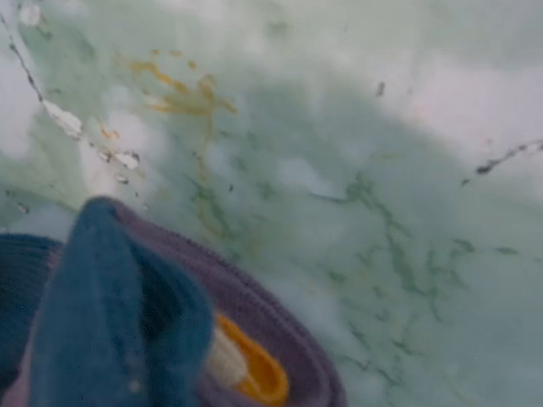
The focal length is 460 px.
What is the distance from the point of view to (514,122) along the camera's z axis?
96mm

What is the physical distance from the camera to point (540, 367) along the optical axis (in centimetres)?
10.3

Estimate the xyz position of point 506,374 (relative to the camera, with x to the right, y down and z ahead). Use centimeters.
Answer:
(4.6, 3.4, 10.4)

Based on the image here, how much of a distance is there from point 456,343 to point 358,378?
20mm

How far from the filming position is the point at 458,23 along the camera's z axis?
0.309 ft

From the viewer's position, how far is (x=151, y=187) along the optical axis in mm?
100

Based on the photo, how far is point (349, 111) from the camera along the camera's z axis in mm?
97

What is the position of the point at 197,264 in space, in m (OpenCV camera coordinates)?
(-0.016, 0.013, 0.097)

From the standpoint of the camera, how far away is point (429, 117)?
9.7 cm

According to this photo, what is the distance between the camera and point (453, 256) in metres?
0.100

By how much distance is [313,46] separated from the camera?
0.095 m

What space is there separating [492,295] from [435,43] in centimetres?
4.7

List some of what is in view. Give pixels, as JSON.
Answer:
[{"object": "orange cuff", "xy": [260, 372]}]

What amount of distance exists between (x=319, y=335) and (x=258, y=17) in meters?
0.063

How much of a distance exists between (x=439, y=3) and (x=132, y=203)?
6.8 centimetres
